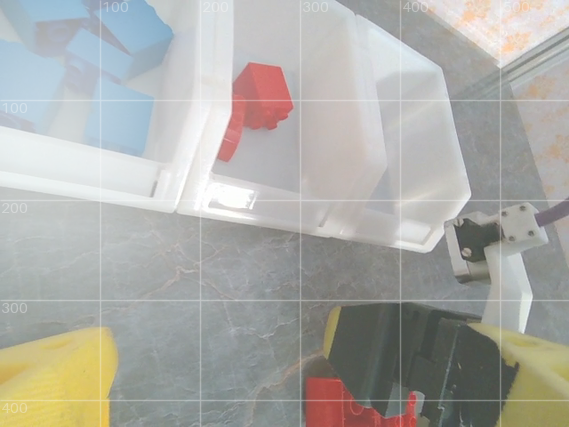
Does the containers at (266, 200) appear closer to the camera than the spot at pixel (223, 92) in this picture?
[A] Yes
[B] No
[B] No

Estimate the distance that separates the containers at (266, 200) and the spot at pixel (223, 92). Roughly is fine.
3 in

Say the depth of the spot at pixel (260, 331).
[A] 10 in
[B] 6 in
[A] 10 in

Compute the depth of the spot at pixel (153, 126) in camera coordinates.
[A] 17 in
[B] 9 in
[B] 9 in

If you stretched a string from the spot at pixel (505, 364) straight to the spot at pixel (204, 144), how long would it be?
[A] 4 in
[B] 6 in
[B] 6 in

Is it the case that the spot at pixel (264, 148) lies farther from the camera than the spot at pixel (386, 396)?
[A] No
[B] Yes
[B] Yes

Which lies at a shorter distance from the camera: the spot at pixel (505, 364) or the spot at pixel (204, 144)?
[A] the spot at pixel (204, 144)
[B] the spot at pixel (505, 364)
[B] the spot at pixel (505, 364)

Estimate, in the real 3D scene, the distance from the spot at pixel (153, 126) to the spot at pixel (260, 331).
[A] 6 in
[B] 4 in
[A] 6 in

